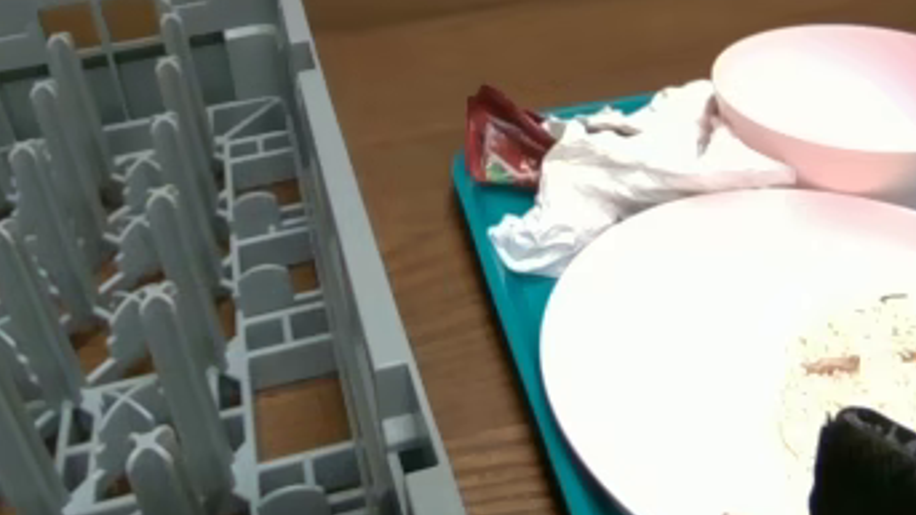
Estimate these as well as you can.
<question>Would a small move of the gripper to the camera's left take it farther from the small red wrapper at x=511, y=142?</question>
<answer>Yes</answer>
<question>For the pink-white bowl at x=877, y=108 to be kept by the crop, which half of the frame should be trimmed off, left or right?</question>
<answer>Left</answer>
<question>If this image were displayed normally, would the pink-white bowl at x=877, y=108 show up on the left or right half?</question>
<answer>Right</answer>
